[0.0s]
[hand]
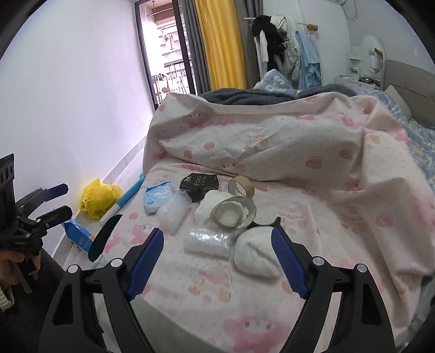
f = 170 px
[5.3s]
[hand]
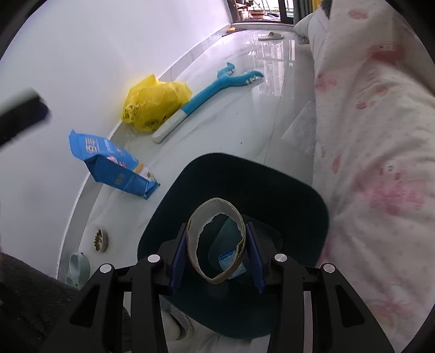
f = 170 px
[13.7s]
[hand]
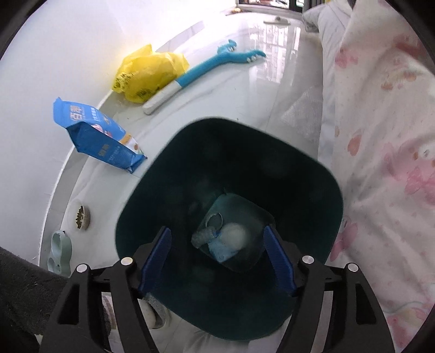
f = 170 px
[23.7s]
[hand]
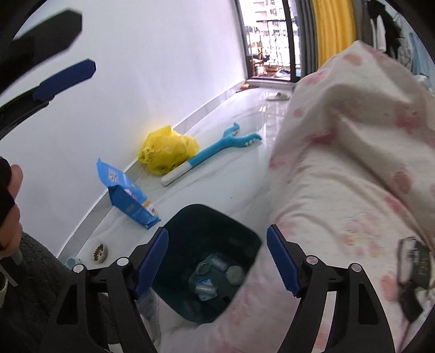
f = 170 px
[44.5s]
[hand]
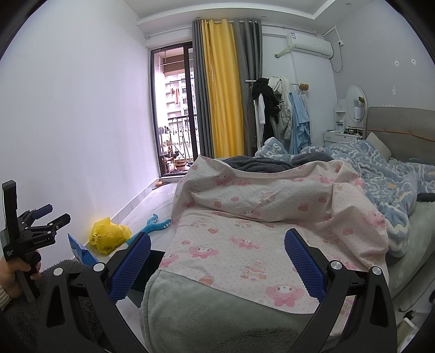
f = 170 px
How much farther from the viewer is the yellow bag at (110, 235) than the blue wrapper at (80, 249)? About 41.4 centimeters.
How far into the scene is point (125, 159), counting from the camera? About 159.6 centimeters.
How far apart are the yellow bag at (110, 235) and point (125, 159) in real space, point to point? About 92.2 centimeters.
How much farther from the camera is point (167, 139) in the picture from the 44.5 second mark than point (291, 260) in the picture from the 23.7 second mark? 301.0 centimeters.
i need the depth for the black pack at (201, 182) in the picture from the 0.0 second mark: About 31.3 centimeters.
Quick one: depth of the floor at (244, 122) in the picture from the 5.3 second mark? About 62.5 centimeters.
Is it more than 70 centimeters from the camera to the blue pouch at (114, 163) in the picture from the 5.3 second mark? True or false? False.
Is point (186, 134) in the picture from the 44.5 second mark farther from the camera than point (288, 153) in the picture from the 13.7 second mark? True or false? True.
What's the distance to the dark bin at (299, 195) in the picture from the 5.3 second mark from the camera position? About 21.0 centimeters.
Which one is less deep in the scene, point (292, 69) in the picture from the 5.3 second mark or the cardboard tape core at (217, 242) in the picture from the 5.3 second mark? The cardboard tape core at (217, 242) in the picture from the 5.3 second mark.
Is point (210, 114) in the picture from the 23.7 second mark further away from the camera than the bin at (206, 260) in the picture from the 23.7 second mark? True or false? True.
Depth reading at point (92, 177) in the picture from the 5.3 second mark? About 63.6 centimeters.
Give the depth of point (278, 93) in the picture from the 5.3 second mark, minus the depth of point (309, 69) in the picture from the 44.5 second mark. -123.1 centimeters.
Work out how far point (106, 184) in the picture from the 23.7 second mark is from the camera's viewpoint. About 47.5 centimeters.
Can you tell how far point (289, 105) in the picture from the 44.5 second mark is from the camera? About 186.0 centimeters.
